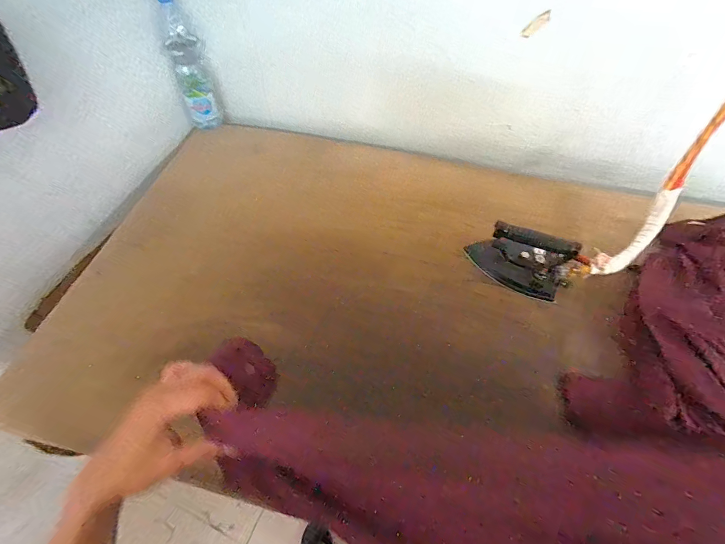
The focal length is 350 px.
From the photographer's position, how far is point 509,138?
941 millimetres

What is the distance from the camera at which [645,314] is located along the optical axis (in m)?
0.664

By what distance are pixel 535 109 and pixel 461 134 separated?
0.610 feet

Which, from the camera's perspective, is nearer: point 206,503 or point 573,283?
point 573,283

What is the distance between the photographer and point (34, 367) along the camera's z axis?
1.947ft

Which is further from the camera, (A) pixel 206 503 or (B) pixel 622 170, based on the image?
(A) pixel 206 503

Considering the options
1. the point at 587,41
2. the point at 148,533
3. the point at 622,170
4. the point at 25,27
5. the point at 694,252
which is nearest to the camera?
the point at 25,27

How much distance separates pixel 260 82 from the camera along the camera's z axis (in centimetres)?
99.7

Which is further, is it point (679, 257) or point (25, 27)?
point (679, 257)

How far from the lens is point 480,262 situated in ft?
2.482

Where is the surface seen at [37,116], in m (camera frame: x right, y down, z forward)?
(-0.583, -0.280, 0.603)

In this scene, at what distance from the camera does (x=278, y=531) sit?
115.8 centimetres

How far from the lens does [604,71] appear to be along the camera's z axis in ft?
2.622

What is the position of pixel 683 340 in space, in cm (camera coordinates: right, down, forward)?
(55.5, 11.7, 62.2)

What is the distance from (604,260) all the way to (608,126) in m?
0.405

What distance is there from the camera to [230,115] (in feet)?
3.311

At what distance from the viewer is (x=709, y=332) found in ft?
2.030

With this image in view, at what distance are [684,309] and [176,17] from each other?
1.212 m

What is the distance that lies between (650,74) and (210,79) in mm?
1046

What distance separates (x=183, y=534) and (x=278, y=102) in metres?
1.401

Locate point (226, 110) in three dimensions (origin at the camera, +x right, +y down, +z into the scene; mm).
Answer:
(-395, -473, 989)

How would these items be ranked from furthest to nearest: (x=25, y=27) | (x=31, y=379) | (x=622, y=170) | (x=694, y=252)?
(x=622, y=170)
(x=694, y=252)
(x=31, y=379)
(x=25, y=27)

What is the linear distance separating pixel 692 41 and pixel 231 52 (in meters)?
1.036
